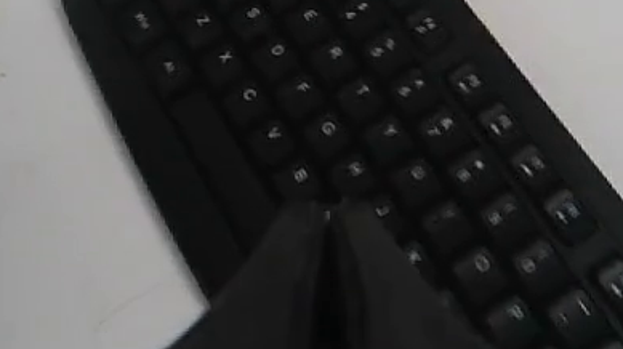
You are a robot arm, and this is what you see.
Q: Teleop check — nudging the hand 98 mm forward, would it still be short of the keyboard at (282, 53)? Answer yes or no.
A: Yes
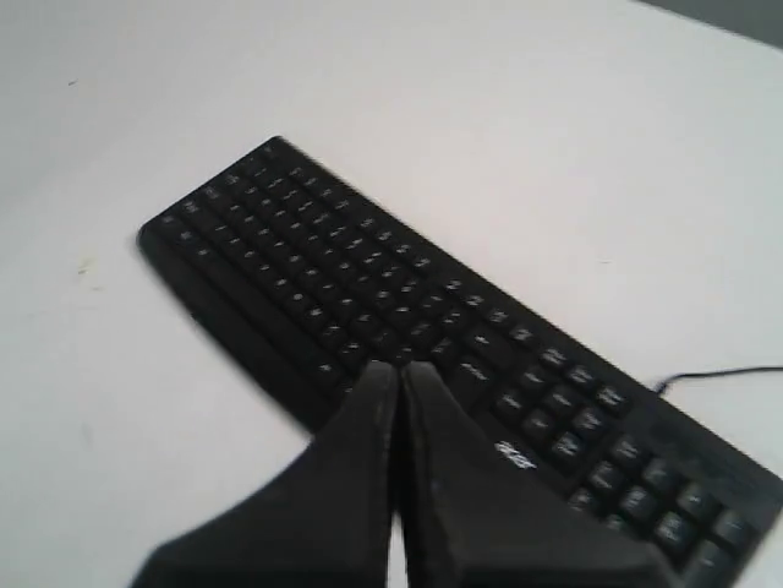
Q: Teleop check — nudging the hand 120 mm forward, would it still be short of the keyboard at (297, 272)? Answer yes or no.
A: Yes
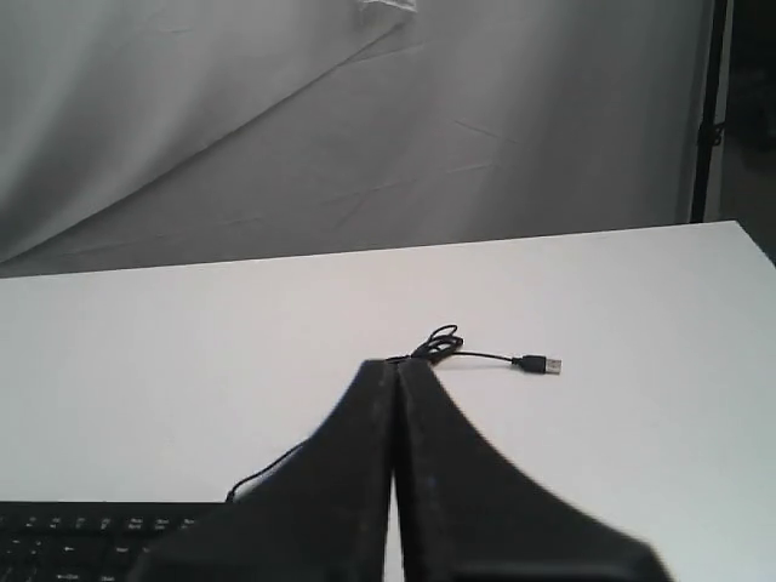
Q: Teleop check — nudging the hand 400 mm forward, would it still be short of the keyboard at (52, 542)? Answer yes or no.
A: No
